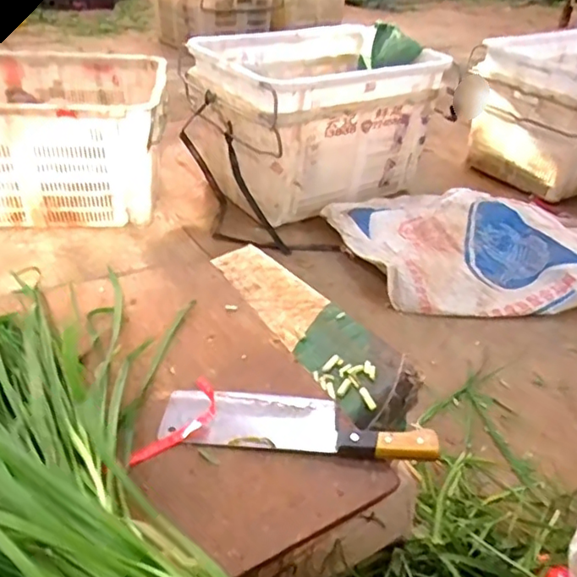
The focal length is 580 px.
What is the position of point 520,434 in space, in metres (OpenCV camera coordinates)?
(0.435, 0.273, 1.095)

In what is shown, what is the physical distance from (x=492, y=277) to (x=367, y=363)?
0.860m

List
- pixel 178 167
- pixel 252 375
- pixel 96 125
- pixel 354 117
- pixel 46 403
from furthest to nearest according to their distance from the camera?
1. pixel 178 167
2. pixel 354 117
3. pixel 96 125
4. pixel 252 375
5. pixel 46 403

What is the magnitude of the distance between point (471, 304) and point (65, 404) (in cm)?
102.7

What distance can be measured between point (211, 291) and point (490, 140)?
4.801 ft

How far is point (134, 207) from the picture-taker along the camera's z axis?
1.525 m

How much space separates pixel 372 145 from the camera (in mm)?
1620

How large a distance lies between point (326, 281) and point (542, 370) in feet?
1.717

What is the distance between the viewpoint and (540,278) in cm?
139.5

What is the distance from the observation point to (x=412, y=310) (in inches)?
53.52

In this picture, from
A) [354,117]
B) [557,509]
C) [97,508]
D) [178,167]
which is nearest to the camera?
[97,508]

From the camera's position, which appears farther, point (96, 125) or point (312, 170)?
point (312, 170)

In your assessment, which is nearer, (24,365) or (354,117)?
(24,365)

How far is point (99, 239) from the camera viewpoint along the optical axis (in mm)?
1527

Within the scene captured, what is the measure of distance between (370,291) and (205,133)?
0.666m

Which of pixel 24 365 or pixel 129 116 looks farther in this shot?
pixel 129 116

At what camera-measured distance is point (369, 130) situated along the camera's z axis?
1578 millimetres

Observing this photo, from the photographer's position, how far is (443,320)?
134.4cm

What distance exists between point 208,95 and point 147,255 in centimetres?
45.3

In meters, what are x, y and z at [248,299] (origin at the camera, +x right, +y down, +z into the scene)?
(-0.054, 0.014, 0.779)

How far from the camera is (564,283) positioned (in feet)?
4.476

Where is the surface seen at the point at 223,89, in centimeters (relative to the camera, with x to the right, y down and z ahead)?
(-16.5, -50.7, 148.8)

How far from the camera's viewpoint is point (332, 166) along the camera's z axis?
1602 millimetres
